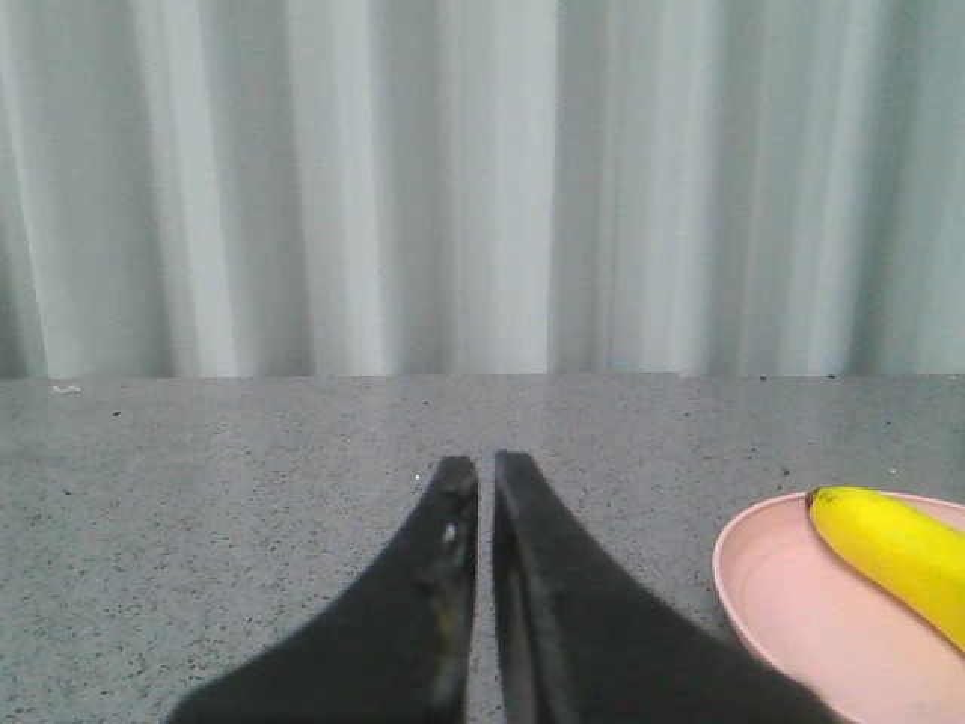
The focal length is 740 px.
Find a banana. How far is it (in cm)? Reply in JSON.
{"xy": [912, 554], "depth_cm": 34.8}
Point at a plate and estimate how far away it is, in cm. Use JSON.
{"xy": [802, 610], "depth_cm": 36.1}
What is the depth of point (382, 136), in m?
0.67
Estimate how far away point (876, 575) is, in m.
0.36
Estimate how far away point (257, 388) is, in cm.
66.7
